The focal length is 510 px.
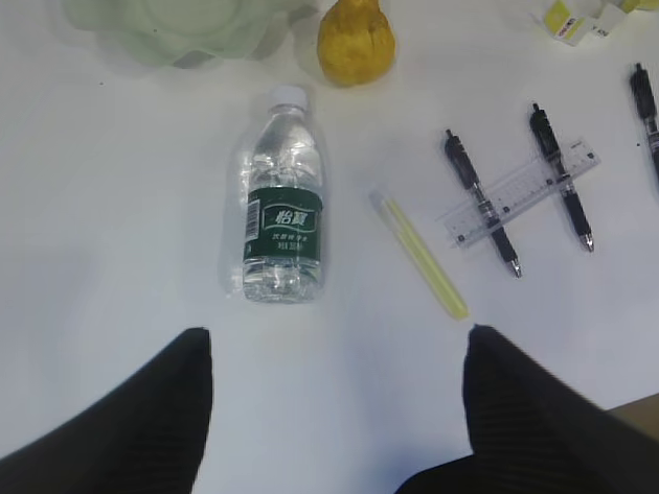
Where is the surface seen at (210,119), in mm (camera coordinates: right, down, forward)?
(-106, -114, 458)

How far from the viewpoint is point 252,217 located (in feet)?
1.30

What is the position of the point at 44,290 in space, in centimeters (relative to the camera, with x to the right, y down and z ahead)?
(-22.7, 3.5, 41.4)

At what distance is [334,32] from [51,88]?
251 mm

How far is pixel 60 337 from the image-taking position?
1.338 feet

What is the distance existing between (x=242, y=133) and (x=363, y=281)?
171 millimetres

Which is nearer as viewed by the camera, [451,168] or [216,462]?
[216,462]

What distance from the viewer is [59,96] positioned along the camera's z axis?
0.45 meters

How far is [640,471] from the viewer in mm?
67

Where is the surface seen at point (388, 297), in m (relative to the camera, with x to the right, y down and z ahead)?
(0.050, 0.043, 0.439)

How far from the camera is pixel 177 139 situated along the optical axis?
45.1cm

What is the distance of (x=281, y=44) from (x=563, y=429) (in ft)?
1.53

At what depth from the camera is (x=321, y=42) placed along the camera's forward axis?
0.44 metres

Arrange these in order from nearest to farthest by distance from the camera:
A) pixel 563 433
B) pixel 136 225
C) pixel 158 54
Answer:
1. pixel 563 433
2. pixel 136 225
3. pixel 158 54

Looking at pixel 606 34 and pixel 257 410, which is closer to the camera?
pixel 257 410

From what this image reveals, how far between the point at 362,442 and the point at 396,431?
0.03 metres

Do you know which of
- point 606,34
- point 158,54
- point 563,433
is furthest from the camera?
point 606,34

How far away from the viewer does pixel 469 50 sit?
1.636ft

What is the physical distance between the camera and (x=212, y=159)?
1.479 feet

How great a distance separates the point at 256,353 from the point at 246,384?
0.083 ft

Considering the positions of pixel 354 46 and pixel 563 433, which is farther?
pixel 354 46

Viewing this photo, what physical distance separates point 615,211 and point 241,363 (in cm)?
36.1

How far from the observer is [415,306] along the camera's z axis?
0.44 metres
